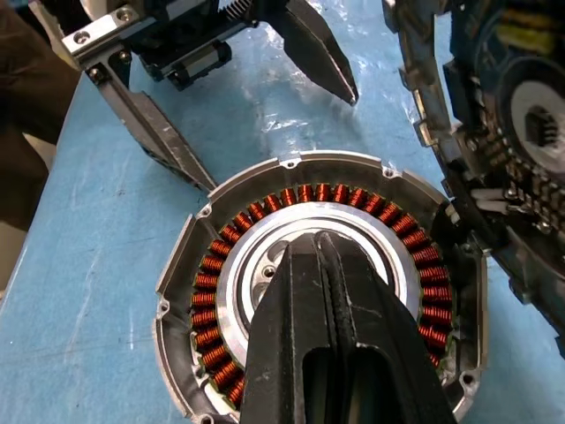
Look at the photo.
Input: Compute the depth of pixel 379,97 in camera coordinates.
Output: Roughly 18.0 cm from the viewpoint.
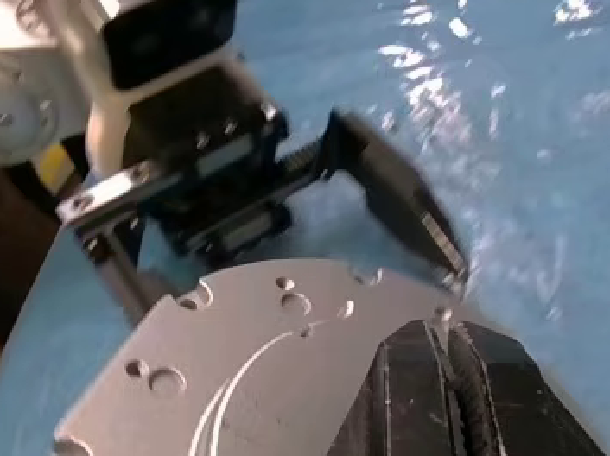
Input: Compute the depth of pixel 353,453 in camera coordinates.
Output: Roughly 6.9 cm from the viewpoint.
